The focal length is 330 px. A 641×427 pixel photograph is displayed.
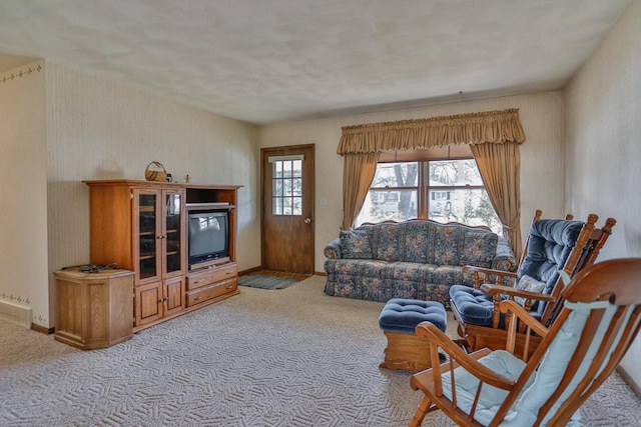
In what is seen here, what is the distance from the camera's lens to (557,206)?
413 cm

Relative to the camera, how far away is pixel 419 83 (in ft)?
12.4

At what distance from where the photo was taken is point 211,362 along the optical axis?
2.65 meters

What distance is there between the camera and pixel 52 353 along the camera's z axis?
2.81 m

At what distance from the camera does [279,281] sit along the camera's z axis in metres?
5.19

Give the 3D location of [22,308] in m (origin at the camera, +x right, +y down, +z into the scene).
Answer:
(-3.00, 0.96, 3.37)

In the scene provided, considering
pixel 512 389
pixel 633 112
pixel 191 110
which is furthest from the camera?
pixel 191 110

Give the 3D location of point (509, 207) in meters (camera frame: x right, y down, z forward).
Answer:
(2.40, -0.08, 4.25)

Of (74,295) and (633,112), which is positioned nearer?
(633,112)

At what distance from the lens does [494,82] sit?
12.3 ft

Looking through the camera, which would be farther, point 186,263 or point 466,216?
point 466,216

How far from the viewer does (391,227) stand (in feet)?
15.6

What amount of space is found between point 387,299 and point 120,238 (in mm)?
3068

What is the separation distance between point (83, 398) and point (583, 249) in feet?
11.0

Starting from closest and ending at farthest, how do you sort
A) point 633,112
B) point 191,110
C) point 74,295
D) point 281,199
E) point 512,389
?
point 512,389
point 633,112
point 74,295
point 191,110
point 281,199

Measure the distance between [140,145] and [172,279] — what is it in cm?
164

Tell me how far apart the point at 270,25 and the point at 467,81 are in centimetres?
234

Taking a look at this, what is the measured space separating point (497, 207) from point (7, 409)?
16.3ft

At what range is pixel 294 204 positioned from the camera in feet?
18.7

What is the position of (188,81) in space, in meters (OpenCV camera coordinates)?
(-1.44, -1.44, 3.65)

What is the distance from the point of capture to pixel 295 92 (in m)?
4.08

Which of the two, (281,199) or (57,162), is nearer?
(57,162)

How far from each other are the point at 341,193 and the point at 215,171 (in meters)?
1.96
